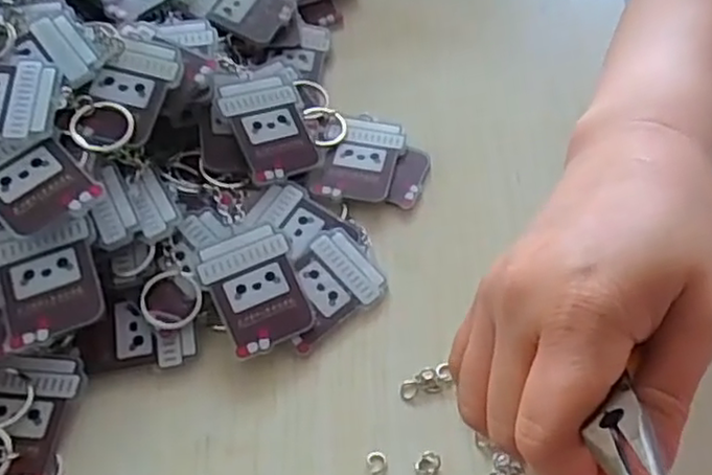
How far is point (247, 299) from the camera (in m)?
0.305
